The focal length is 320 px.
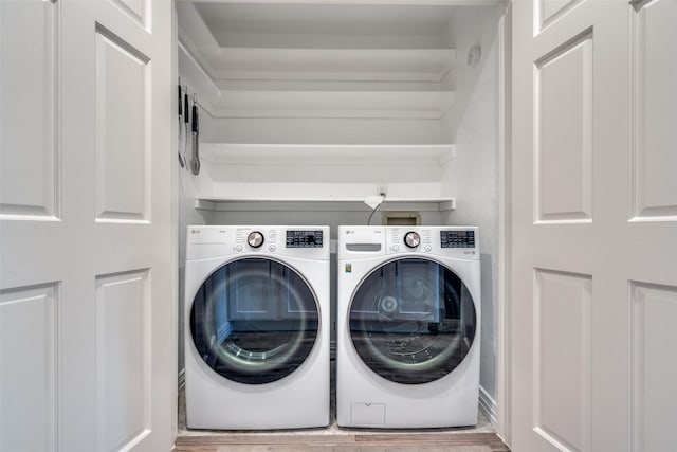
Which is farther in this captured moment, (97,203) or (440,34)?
(440,34)

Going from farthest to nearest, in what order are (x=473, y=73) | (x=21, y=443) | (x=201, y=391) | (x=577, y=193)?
(x=473, y=73), (x=201, y=391), (x=577, y=193), (x=21, y=443)

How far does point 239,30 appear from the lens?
2.21 metres

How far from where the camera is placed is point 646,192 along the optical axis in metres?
0.80

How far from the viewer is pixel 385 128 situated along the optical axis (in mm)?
2289

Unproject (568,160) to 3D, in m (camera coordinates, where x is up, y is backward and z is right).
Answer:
(0.20, -1.01, 0.72)

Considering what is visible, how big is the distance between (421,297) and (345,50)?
1537 mm

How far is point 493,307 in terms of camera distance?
1.52m

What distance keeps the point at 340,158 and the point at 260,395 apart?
1511 millimetres

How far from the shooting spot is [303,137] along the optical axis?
7.49ft

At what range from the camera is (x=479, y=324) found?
4.78 ft

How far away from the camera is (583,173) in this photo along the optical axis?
96 cm

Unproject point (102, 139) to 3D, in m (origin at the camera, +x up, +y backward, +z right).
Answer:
(0.25, -0.93, -0.68)

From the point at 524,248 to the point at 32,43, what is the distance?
155 cm

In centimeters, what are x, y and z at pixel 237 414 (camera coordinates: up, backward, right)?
(-85, -145, -45)

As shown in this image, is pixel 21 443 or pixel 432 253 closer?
pixel 21 443

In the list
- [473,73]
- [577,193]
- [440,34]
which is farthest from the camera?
[440,34]

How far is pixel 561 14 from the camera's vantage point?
3.41 feet

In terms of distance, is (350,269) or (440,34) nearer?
(350,269)

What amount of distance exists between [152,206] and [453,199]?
64.1 inches

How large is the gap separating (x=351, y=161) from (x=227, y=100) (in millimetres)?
920

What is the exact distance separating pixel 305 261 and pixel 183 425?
981 millimetres

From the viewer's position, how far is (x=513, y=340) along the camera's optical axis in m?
1.27
